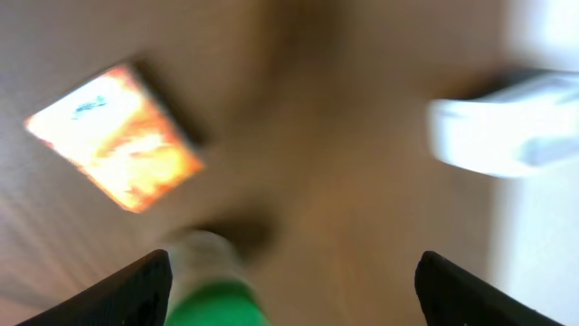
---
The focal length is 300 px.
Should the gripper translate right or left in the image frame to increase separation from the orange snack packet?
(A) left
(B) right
B

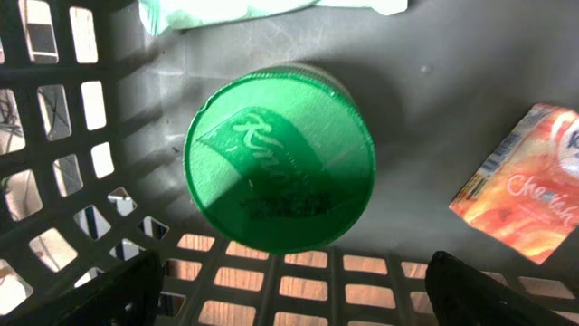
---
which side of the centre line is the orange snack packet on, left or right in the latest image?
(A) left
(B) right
B

